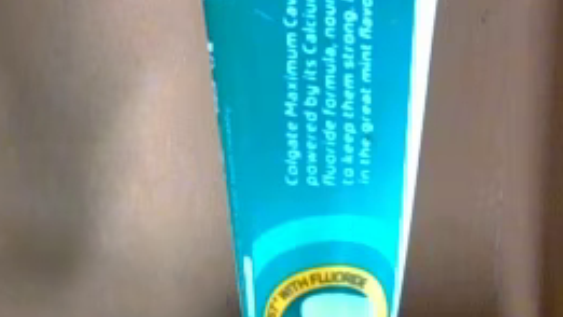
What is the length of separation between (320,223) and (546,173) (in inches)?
3.92

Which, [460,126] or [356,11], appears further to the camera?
[460,126]

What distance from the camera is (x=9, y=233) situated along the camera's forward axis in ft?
0.564

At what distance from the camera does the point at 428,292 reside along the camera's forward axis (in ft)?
0.544

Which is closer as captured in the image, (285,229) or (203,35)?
(285,229)

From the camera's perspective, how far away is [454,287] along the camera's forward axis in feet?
0.542

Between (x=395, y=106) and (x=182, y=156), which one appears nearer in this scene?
(x=395, y=106)

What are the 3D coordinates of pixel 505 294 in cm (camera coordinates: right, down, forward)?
(5.3, 3.2, 16.4)

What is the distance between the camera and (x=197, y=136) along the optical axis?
16.1 cm

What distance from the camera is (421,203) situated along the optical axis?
0.526 feet

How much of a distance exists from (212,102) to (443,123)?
2.04 inches

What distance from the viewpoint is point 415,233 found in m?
0.162

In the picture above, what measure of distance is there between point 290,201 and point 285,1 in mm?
19

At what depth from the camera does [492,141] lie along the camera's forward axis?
0.155 meters

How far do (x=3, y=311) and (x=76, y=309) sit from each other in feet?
0.064

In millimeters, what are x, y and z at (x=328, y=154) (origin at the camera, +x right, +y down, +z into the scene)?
(5, 0, 68)

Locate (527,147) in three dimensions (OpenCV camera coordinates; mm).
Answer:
(55, -2, 154)

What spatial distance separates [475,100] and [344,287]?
94mm

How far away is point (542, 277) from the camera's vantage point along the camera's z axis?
15.6 centimetres

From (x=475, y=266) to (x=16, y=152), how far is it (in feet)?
0.367

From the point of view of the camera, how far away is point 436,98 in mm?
154
